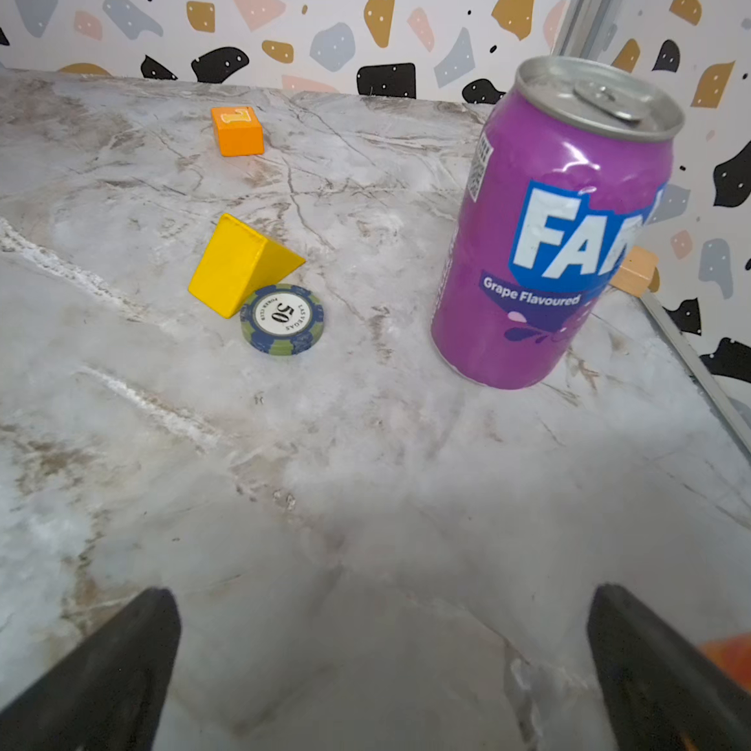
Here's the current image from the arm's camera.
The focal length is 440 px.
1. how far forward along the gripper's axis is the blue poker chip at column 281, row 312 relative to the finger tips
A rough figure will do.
Approximately 14 centimetres.
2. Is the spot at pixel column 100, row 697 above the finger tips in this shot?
No.
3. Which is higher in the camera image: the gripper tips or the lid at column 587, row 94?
The lid at column 587, row 94.
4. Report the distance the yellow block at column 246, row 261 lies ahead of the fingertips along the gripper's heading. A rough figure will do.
Approximately 14 centimetres.
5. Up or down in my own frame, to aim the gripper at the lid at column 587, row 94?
Up.
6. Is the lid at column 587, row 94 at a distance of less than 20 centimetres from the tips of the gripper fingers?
Yes.
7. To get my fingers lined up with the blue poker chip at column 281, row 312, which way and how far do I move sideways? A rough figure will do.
Left 5 centimetres.
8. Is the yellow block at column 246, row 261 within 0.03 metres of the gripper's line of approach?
No.
